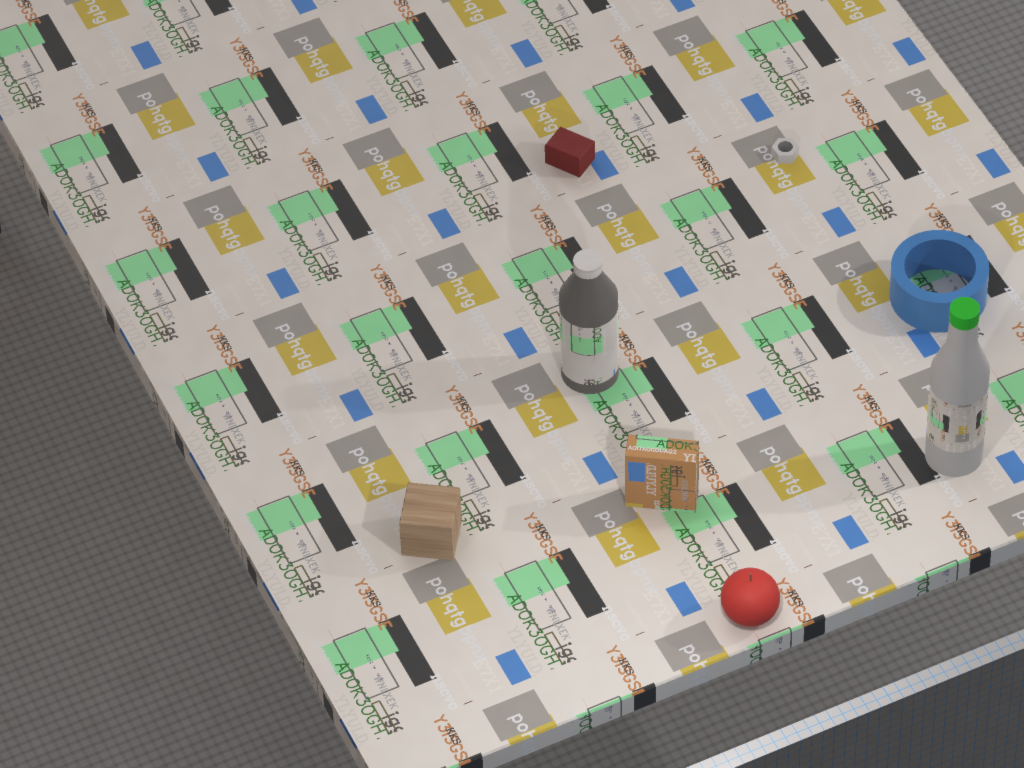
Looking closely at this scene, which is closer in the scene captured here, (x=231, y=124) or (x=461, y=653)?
(x=461, y=653)

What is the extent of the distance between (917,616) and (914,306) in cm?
71.5

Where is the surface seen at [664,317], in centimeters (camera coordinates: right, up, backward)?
(16.2, 7.1, -491.8)

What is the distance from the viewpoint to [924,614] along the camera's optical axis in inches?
216.28

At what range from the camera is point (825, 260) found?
16.287 ft

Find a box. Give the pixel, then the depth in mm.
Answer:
(661, 473), 4703 mm

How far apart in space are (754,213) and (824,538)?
17.83 inches

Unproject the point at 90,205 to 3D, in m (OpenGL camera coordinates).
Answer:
(-0.460, 0.195, -5.043)

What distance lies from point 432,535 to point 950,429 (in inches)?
21.22

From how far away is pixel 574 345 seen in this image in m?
4.798

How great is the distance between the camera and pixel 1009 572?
5.531 m

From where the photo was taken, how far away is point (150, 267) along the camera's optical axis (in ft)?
16.346

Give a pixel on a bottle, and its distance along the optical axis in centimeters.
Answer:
(589, 326), 476.9 centimeters

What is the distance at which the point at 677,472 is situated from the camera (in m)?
4.699

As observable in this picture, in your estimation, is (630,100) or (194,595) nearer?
(630,100)

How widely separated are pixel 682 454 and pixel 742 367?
0.214 meters

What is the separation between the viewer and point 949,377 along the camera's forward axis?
15.282 ft

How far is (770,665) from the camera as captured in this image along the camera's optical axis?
5451mm

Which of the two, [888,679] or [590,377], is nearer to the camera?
[590,377]
